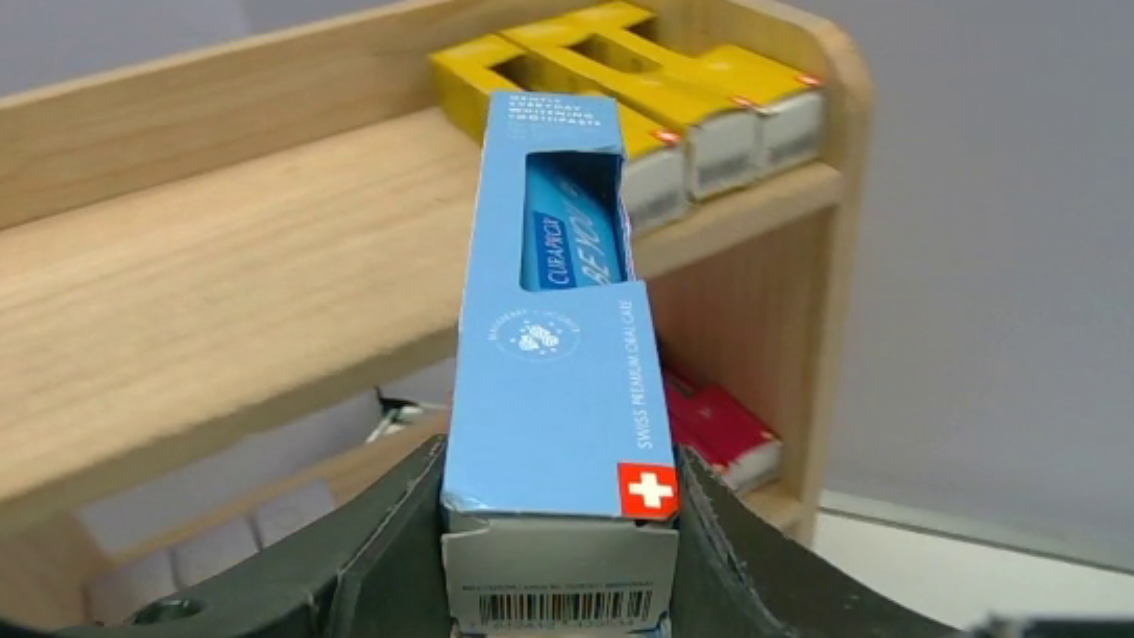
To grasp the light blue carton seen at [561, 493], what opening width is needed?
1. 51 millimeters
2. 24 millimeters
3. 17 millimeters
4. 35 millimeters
4
